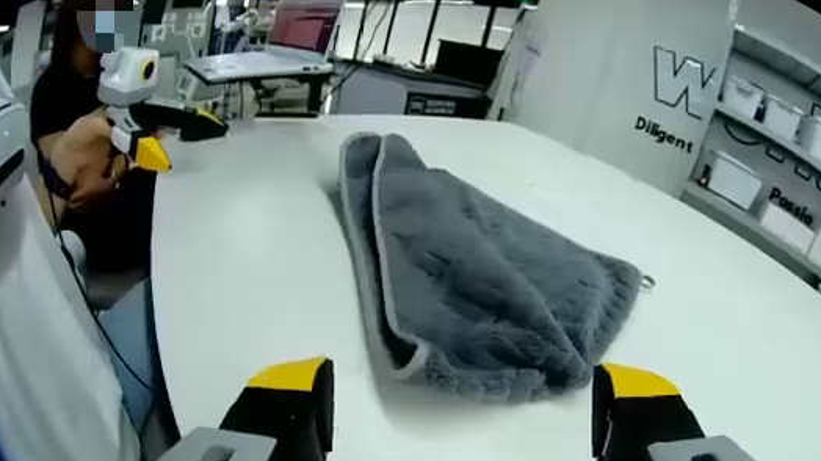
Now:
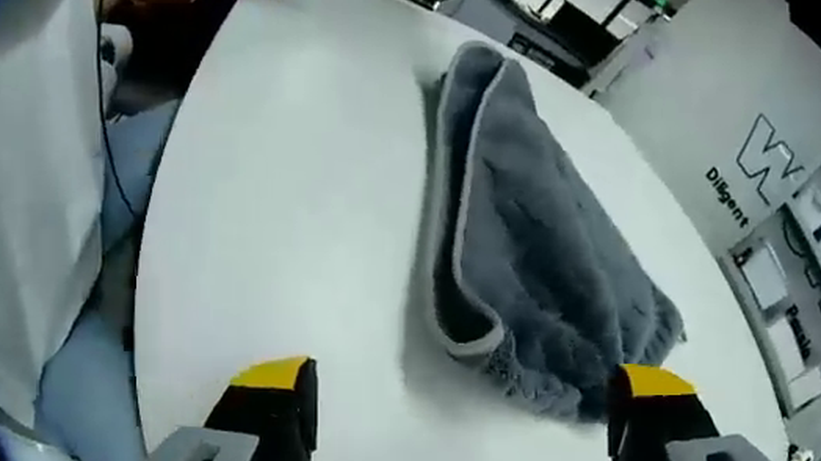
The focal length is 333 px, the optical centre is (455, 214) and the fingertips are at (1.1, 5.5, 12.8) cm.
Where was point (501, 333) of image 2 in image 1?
[425, 350]
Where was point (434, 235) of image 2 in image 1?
[371, 306]
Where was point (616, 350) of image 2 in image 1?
[550, 324]
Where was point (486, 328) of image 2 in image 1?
[413, 351]
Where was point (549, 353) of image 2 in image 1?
[497, 354]
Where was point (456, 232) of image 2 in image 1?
[385, 297]
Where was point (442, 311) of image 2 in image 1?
[392, 355]
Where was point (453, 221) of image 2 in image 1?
[381, 290]
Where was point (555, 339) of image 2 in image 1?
[496, 341]
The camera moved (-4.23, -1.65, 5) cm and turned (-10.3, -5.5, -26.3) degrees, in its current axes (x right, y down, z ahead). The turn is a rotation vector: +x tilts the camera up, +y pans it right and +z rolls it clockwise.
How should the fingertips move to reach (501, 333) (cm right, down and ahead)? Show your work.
In image 1: (425, 350)
Lens distortion: too large to triangulate
Depth by eye ≈ 12.8 cm
Right of the camera ≈ 1.8 cm
Down from the camera ≈ 4.8 cm
From the fingertips = (right, down, depth) - fingertips = (1.8, 4.8, 12.8) - (1.1, 5.5, 12.8) = (0.7, -0.7, 0.0) cm
Is that point where the fingertips would close? yes
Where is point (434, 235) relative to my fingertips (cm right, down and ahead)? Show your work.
In image 1: (371, 306)
Lens distortion: too large to triangulate
Depth by eye ≈ 20.1 cm
Right of the camera = (x - centre x) · depth / focal length = (434 - 455) · 20.1 / 333 = -1.3 cm
Down from the camera = (y - centre y) · depth / focal length = (235 - 214) · 20.1 / 333 = 1.3 cm
From the fingertips = (right, down, depth) - fingertips = (-1.3, 1.3, 20.1) - (1.1, 5.5, 12.8) = (-2.4, -4.2, 7.3) cm
Is that point where the fingertips would close? no
